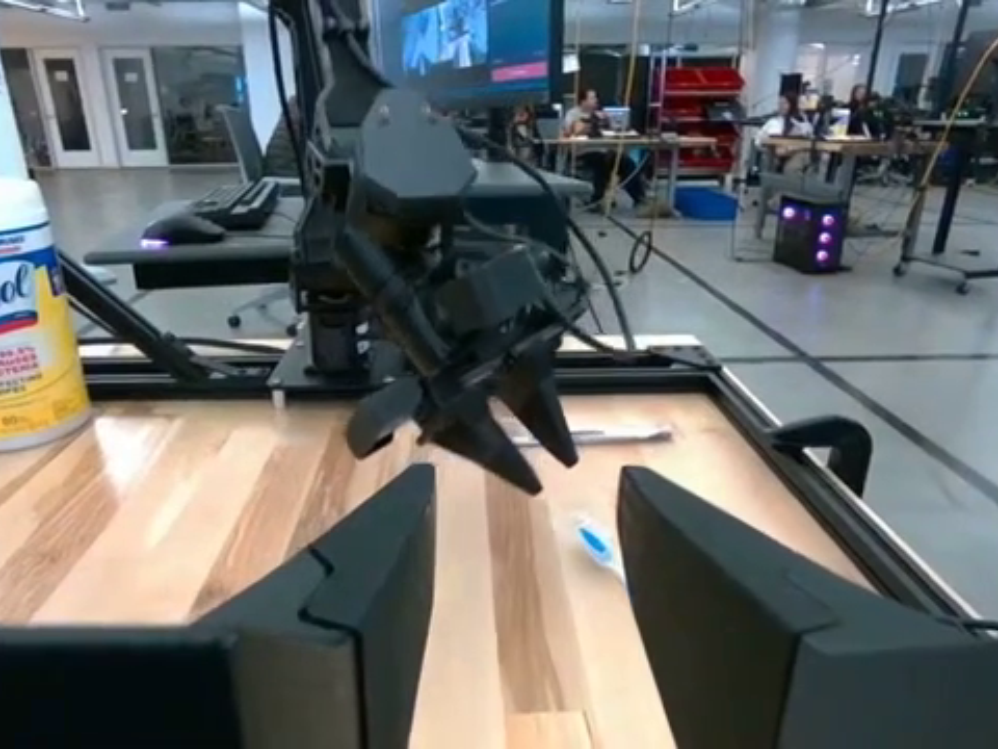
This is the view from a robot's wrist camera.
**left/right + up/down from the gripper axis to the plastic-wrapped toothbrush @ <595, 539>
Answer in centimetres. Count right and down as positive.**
(7.1, 18.9)

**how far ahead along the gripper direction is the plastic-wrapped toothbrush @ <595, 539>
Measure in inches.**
10.4

